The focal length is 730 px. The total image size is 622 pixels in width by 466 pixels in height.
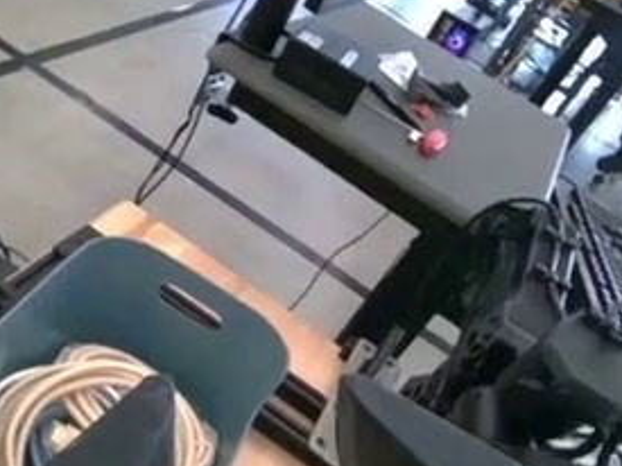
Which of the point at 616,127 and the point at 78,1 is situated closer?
the point at 78,1

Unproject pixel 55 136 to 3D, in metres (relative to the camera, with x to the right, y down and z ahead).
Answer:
(-0.881, -0.333, 2.433)

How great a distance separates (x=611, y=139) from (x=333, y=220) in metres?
1.945

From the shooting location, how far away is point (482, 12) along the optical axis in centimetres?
437.1

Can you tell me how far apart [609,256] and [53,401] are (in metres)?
0.477

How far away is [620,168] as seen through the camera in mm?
3916

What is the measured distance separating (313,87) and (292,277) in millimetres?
1506

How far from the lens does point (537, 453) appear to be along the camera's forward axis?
18.86 inches

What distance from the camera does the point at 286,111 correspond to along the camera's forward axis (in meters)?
0.935

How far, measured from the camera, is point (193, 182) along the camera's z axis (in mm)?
2594

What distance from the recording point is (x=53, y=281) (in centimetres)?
51.5

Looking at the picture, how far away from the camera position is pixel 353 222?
115.90 inches

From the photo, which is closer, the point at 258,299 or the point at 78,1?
the point at 258,299

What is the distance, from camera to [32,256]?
1.938m

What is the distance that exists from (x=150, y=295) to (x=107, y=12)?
313.4cm

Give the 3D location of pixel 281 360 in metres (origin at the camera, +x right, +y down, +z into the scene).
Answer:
(-0.025, 0.101, 0.581)

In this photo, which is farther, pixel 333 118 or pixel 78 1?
pixel 78 1
